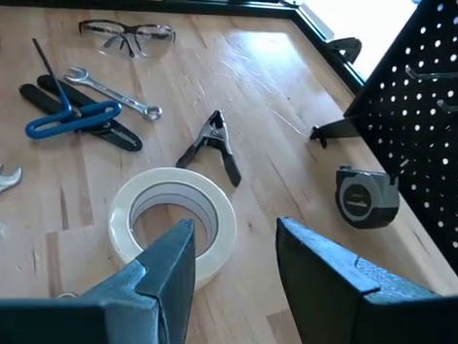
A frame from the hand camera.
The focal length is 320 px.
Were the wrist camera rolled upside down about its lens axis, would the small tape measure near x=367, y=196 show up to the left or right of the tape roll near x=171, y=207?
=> left
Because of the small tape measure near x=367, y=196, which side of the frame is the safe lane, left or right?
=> left
